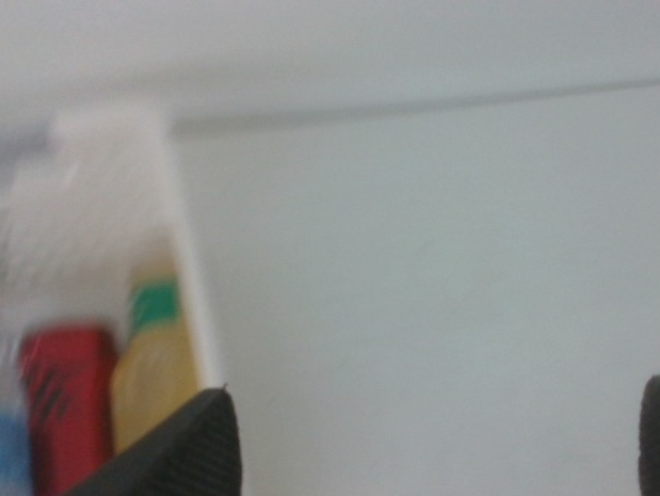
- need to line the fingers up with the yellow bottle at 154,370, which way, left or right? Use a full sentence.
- To bring the tool in line with the yellow bottle at 154,370, nudge it left.
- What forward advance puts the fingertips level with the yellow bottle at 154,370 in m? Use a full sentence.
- Only counting the approach direction, the yellow bottle at 154,370 is forward of the fingertip plane by 0.241 m.
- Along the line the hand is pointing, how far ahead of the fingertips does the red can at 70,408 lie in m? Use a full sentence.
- Ignoring sideways offset, the red can at 70,408 is ahead of the fingertips along the tool axis by 0.220 m.
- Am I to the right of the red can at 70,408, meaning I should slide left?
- yes
